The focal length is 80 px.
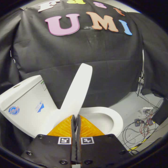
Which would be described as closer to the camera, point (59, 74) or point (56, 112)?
point (56, 112)

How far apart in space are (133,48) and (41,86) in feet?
3.347

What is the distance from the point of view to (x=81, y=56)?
0.599 metres

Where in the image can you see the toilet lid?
(77, 90)

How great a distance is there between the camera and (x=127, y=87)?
893mm

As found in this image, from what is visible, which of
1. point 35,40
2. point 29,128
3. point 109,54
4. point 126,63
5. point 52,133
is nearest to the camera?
point 52,133

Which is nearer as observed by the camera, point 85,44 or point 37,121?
point 37,121

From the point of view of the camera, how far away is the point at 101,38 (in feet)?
1.840

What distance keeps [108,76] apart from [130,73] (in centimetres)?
32.6

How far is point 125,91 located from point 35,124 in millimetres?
1039

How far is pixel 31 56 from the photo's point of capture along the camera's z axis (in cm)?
48.8

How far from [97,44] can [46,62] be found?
47.3 cm

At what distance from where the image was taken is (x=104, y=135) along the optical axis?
66 millimetres

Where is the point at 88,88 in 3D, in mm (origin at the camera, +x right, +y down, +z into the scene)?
(45, 53, 741)

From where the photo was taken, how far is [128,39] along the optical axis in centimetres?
61.2

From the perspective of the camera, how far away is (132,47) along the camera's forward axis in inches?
26.21

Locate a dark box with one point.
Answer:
(165, 108)

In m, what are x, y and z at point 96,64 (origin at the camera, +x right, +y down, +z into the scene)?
(0.117, -0.204, 0.655)

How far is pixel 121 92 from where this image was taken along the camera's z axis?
0.894 metres

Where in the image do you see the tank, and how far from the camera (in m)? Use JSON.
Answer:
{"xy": [25, 102], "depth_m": 0.255}
